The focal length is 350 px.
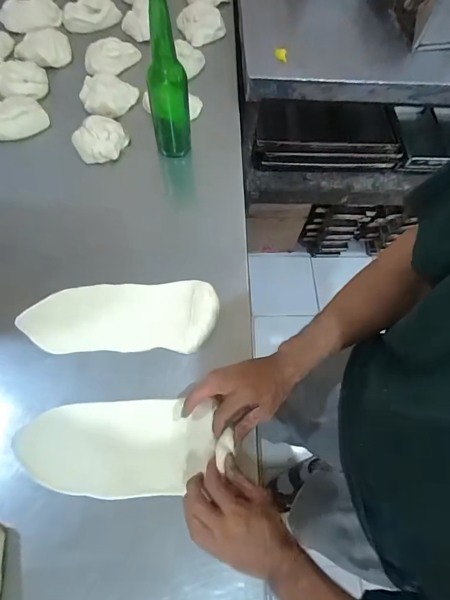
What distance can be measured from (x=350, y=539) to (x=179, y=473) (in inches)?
11.62

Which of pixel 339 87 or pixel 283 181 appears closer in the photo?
pixel 339 87

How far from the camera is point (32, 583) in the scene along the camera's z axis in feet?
1.374

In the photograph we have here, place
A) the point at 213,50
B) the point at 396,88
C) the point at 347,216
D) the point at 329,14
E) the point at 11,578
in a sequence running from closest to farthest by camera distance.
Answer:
the point at 11,578 → the point at 396,88 → the point at 213,50 → the point at 329,14 → the point at 347,216

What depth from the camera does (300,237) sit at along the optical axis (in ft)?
5.023

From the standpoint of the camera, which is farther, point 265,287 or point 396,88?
point 265,287

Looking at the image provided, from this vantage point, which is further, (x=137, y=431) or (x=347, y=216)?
(x=347, y=216)

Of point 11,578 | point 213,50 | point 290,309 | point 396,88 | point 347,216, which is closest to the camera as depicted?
point 11,578

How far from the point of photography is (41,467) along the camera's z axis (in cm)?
45.2

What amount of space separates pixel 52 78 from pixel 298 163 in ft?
2.157

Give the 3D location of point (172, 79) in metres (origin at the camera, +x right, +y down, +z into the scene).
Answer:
(-0.092, -0.386, 0.604)

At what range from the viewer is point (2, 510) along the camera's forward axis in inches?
17.96

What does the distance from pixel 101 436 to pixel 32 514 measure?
0.128 metres

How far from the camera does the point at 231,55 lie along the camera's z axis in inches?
33.50

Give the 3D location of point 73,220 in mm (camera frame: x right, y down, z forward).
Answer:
(-304, -159, 691)

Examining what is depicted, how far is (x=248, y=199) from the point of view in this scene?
3.392ft

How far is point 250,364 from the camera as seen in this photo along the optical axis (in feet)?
1.655

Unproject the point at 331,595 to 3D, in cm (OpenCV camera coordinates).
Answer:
(11.2, 30.9, 36.2)

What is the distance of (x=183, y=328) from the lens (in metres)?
0.567

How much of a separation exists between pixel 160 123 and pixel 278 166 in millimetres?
467

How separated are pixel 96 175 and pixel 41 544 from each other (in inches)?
24.52

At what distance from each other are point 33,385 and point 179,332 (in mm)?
249

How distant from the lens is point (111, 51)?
2.490 ft
